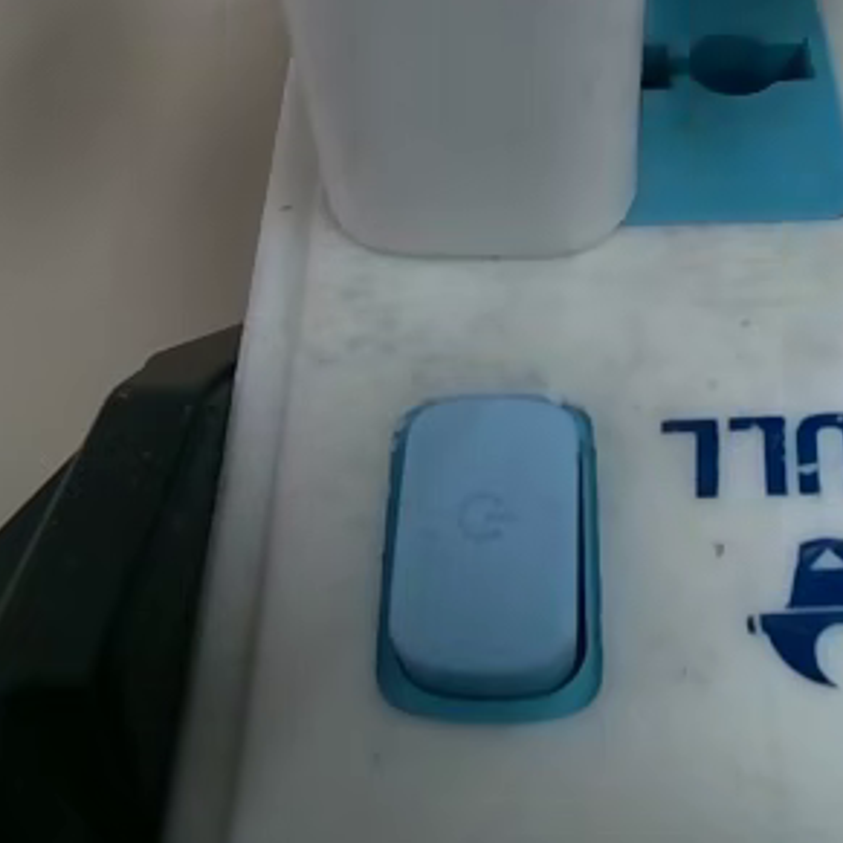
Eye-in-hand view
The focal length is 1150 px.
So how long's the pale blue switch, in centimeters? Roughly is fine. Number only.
2

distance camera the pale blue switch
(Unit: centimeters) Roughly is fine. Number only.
7

